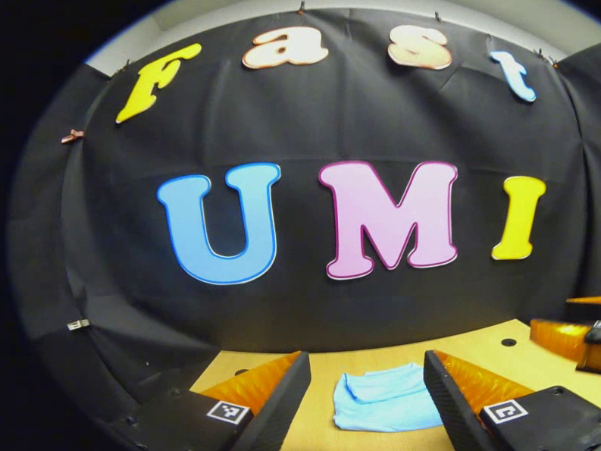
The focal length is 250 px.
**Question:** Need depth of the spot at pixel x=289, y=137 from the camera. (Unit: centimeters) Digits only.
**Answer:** 55.5

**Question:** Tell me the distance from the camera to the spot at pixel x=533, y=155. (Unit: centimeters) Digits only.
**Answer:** 47.1

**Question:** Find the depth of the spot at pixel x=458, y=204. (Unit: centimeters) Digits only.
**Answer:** 52.6

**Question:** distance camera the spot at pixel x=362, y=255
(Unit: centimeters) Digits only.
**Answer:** 57.0

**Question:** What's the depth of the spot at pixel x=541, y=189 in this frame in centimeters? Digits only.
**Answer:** 48.4

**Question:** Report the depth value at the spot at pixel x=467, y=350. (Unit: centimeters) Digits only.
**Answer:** 52.7

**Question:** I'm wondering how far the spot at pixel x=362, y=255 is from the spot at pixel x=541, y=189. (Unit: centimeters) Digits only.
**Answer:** 64.2

